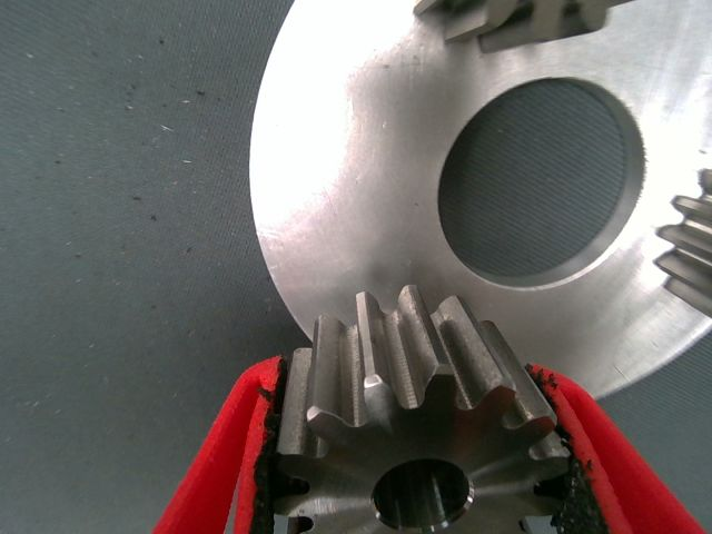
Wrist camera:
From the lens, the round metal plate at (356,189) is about 10.2 centimeters away.
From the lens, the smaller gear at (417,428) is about 6.9 centimeters away.
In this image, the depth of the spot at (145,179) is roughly 10.3 centimeters.
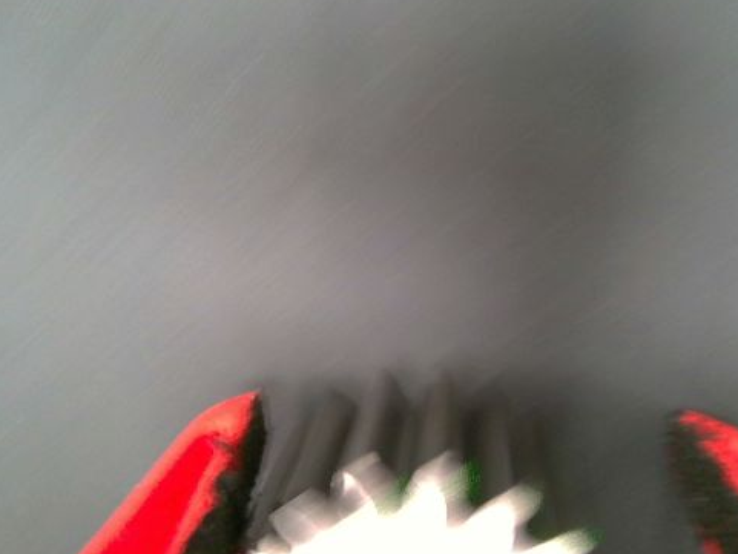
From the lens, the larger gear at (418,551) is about 7.2 centimeters away.
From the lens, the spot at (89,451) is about 11.7 centimeters away.
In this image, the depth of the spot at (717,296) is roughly 8.7 centimeters.
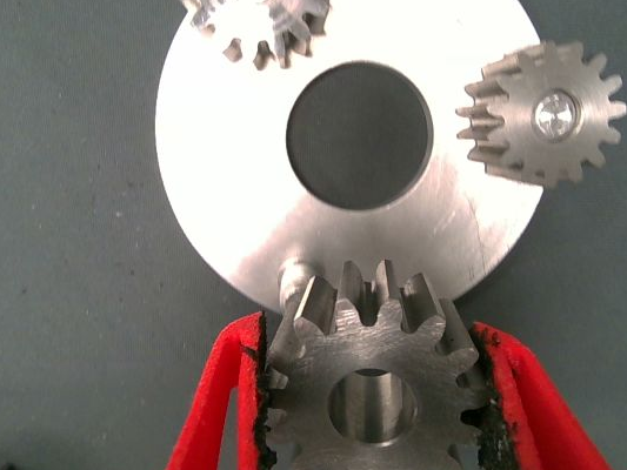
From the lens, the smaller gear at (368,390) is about 9.2 centimeters away.
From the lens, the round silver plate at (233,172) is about 16.0 centimeters away.
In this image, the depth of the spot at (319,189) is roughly 16.7 centimeters.
